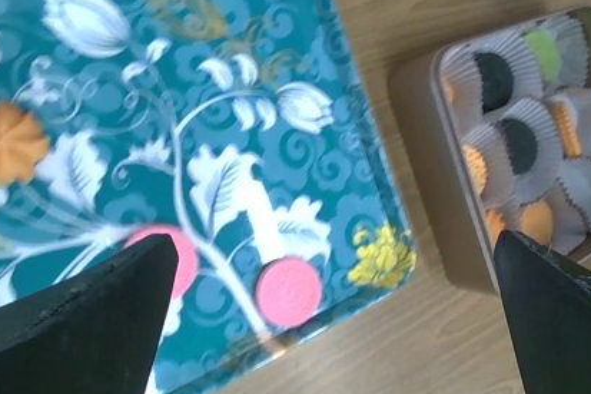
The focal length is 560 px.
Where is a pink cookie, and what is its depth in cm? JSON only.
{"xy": [289, 290], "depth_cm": 35.6}
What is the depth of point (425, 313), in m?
0.42
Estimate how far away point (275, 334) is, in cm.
35.6
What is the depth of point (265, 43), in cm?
36.4
